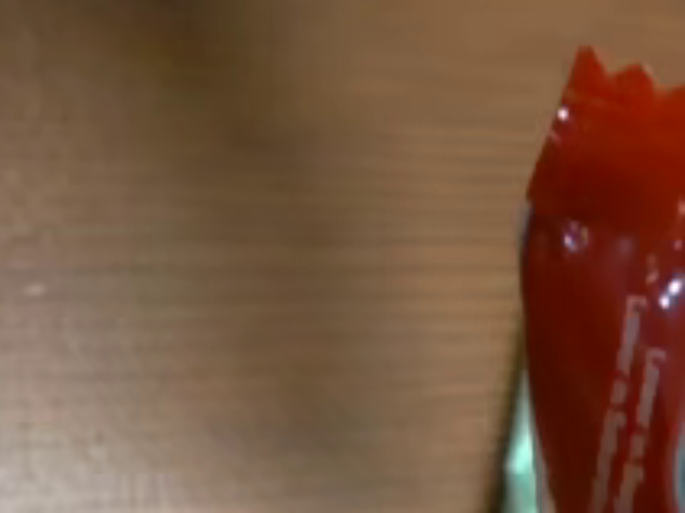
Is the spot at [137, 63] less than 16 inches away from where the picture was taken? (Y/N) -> Y
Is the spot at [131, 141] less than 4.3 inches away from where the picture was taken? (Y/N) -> N
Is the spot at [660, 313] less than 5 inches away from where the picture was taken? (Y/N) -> Y
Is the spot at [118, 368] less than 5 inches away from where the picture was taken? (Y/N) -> N
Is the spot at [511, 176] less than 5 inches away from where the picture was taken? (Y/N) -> N
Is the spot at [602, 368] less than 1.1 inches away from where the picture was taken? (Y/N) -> N
